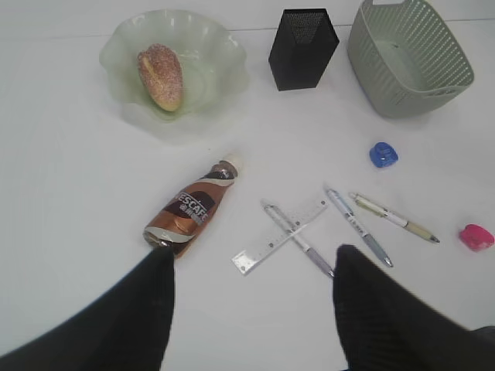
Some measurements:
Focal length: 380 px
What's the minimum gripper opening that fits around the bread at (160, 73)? 5.5cm
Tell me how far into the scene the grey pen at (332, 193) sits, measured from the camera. 57.4cm
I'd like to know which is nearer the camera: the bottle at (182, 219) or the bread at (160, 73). The bottle
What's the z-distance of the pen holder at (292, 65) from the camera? 59.7cm
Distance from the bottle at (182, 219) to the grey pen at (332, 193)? 23.6cm
